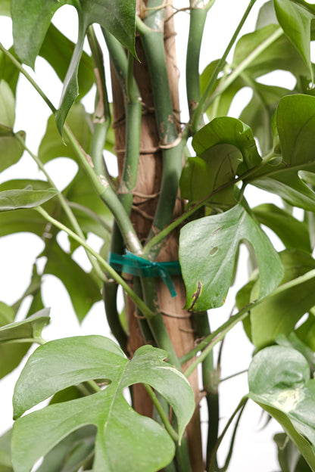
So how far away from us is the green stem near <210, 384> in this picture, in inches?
Roughly 30.7 inches from the viewpoint.
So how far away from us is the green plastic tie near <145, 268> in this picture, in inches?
Roughly 28.6 inches from the viewpoint.
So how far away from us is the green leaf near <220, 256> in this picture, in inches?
Roughly 25.1 inches from the viewpoint.
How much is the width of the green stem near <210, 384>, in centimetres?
It's about 1.3 centimetres across.
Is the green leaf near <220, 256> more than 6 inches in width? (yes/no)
no
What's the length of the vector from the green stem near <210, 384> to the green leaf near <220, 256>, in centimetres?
I get 19.0 centimetres.
